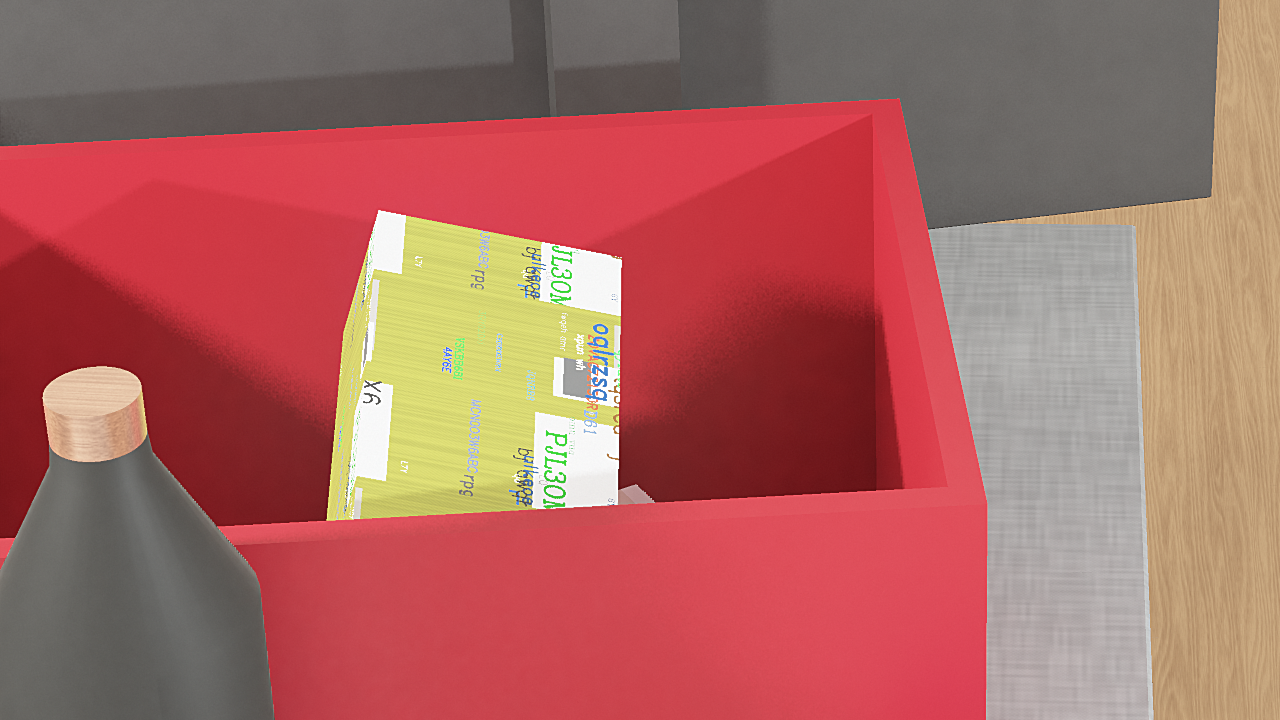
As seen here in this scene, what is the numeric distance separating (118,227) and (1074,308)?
0.506m

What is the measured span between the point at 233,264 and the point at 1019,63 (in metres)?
0.385

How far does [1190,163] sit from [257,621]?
676 mm

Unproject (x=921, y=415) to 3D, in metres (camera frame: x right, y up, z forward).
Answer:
(0.100, -0.020, 1.321)

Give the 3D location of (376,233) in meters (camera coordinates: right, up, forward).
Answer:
(-0.097, 0.047, 1.372)

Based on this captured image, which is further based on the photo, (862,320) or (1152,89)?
(1152,89)

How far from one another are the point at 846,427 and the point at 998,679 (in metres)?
0.123

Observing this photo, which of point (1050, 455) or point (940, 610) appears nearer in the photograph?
point (940, 610)

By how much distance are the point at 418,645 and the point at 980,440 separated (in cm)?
49.0

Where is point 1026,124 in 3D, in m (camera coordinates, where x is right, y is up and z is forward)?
(0.175, 0.107, 1.679)

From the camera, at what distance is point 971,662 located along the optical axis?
1255 millimetres

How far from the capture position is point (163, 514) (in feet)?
3.739

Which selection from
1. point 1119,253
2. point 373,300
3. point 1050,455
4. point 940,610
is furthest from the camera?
point 1119,253

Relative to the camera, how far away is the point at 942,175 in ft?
5.529

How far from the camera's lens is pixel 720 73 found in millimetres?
1642

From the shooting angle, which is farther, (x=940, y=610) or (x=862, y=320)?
(x=862, y=320)

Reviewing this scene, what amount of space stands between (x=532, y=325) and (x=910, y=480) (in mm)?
154

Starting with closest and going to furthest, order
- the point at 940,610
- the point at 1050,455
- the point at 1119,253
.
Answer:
the point at 940,610 → the point at 1050,455 → the point at 1119,253

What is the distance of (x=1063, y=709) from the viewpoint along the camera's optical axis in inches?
58.83

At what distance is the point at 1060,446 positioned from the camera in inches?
65.58

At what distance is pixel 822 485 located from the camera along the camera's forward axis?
1.559 meters

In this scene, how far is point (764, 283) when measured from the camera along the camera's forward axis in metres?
1.509

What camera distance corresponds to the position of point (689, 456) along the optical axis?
1.550m
